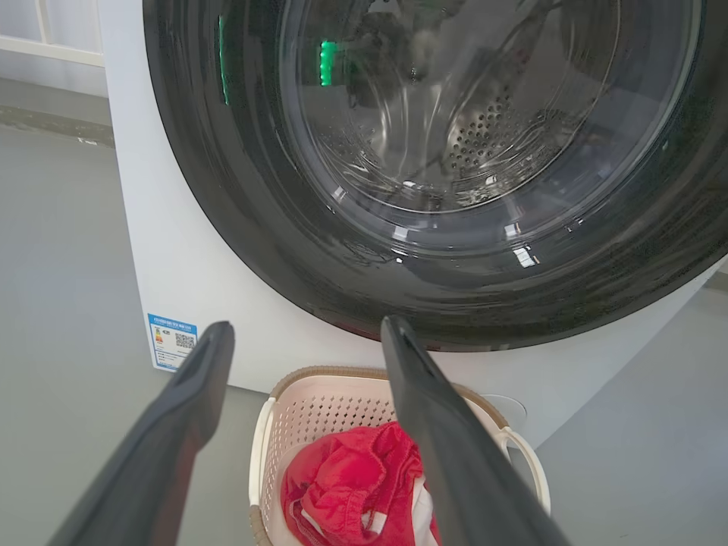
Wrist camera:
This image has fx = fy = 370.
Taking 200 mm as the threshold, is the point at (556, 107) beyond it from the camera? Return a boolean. True
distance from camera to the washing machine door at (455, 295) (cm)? Approximately 35.8 cm.
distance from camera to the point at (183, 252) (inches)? Approximately 14.2 in.
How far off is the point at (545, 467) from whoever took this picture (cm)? Approximately 54.5 cm.
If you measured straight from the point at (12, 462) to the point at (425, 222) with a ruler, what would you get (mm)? Approximately 532 mm.
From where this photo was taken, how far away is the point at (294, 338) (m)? Approximately 0.434 m.
